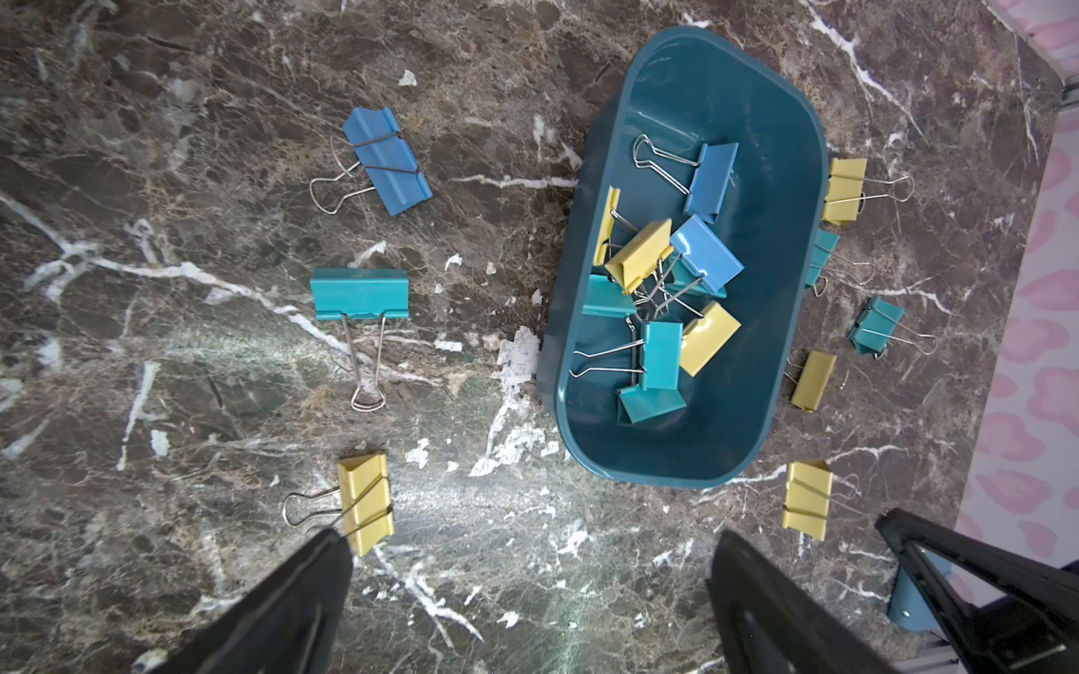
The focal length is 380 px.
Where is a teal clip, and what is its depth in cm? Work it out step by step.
Location: (354, 293)
Edge pixels: (359, 269), (359, 411)
Apparent size = 411 - 269 = 142 px
Physical size: about 8.1 cm
Distance from the camera = focal length * physical size / apparent size = 380 * 8.1 / 142 = 21.7 cm
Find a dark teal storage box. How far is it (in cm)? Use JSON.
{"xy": [698, 92], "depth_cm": 24.8}
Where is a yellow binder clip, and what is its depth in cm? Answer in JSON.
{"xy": [844, 200], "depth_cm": 33.0}
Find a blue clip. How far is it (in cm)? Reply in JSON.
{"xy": [372, 130], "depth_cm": 20.6}
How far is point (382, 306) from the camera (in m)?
0.224
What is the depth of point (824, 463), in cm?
37.3
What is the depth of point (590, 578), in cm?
30.3
